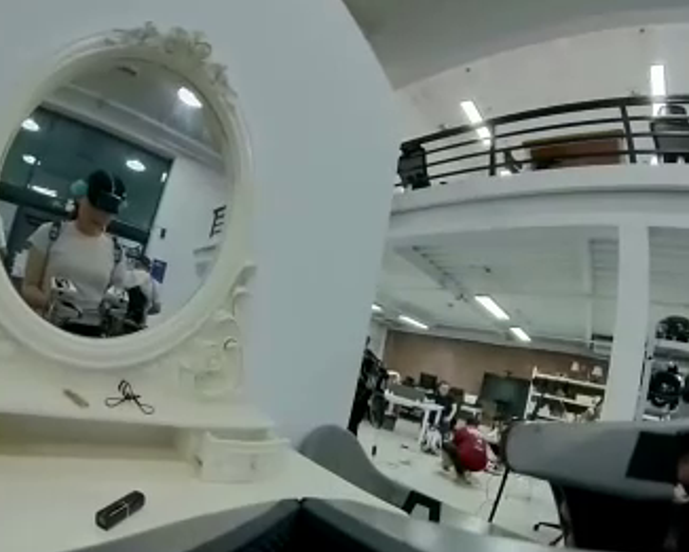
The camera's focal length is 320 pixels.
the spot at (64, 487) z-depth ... 10.2 inches
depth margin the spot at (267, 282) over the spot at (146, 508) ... 19.1 inches
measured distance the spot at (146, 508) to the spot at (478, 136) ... 161.8 inches
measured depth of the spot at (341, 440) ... 36.5 inches
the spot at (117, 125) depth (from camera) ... 20.8 inches
